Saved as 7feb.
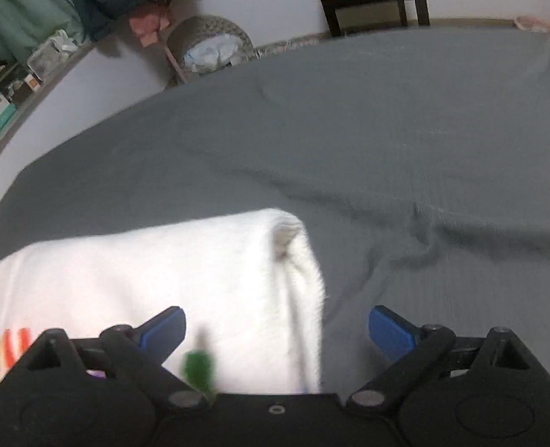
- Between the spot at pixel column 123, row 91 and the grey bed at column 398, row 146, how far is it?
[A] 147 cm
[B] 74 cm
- A
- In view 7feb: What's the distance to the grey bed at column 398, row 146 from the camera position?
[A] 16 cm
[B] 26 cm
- B
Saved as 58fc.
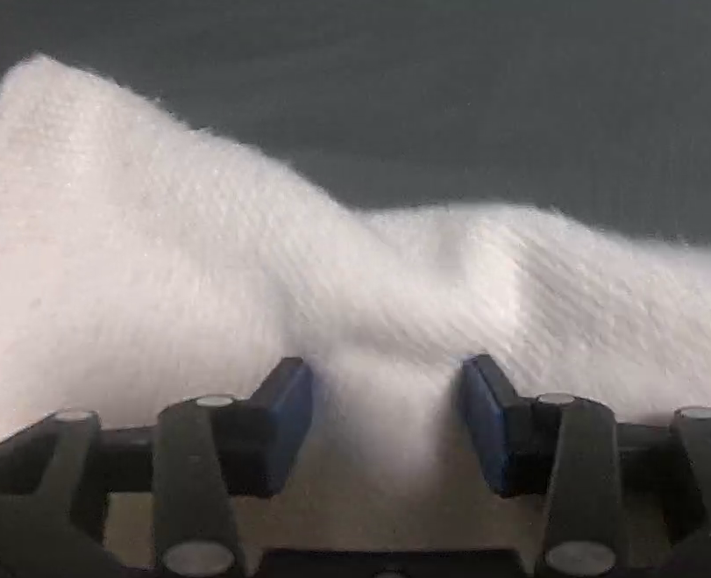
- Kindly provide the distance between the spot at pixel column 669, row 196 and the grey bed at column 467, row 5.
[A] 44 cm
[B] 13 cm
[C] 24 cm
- B
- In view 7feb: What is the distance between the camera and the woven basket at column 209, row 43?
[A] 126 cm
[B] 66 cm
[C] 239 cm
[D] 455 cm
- A
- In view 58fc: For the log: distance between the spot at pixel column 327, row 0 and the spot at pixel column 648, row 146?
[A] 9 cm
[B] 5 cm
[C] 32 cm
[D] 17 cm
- D
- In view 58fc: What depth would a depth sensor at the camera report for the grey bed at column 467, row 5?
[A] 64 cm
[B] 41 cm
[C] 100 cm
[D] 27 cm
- D
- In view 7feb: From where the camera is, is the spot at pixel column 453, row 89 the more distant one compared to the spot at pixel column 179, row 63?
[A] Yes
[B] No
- B
